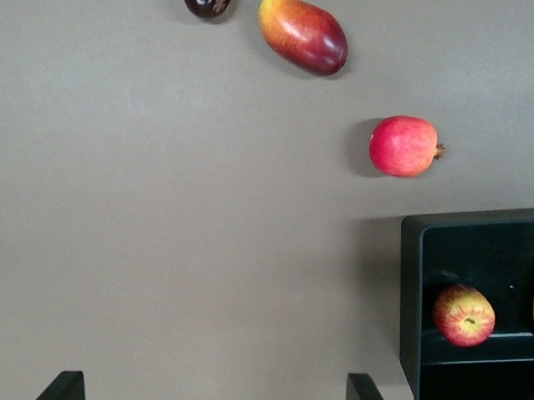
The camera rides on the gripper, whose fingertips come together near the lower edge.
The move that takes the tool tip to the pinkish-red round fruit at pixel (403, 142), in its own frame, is 19.5 cm to the right, 13.0 cm up and 36.1 cm forward.
